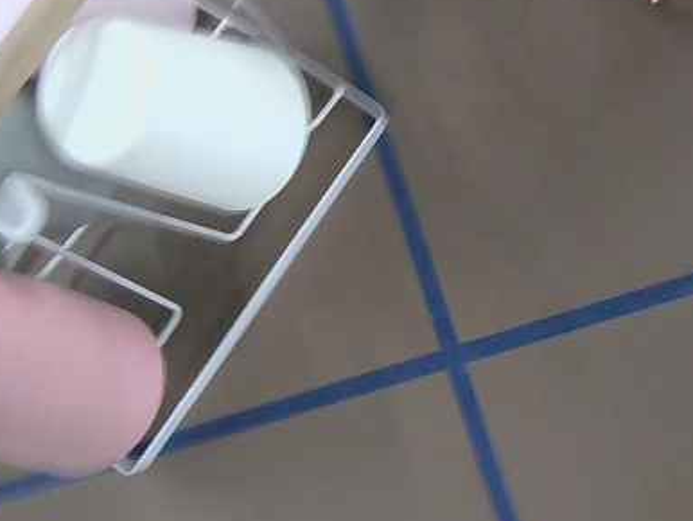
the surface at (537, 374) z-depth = 15.9 inches
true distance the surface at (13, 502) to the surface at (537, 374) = 10.9 inches
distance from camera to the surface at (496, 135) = 16.6 inches
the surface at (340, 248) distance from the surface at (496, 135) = 3.9 inches
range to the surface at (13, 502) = 17.9 inches
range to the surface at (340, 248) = 17.0 inches
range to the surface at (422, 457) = 16.2 inches
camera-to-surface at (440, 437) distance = 16.2 inches
